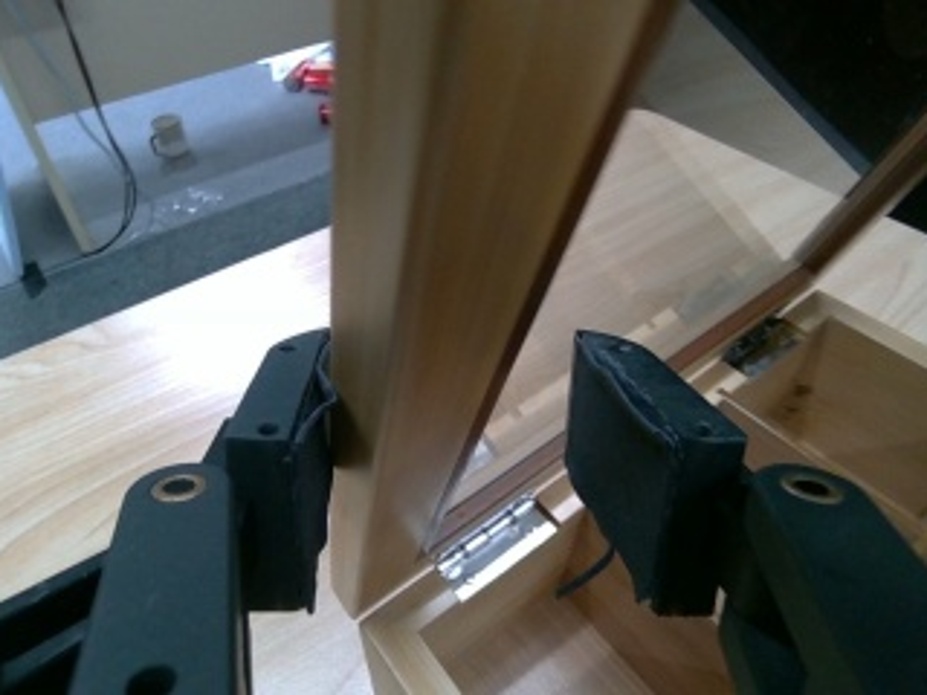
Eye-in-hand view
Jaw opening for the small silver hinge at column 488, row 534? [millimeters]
13 millimeters.
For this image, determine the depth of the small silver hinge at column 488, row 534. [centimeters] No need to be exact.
19 centimeters.
